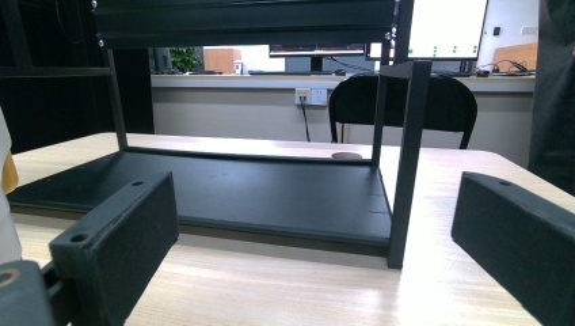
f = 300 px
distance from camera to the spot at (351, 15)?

Roughly 31.2 centimeters

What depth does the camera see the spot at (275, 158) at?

Roughly 40.0 centimeters

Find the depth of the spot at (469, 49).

Roughly 159.8 centimeters

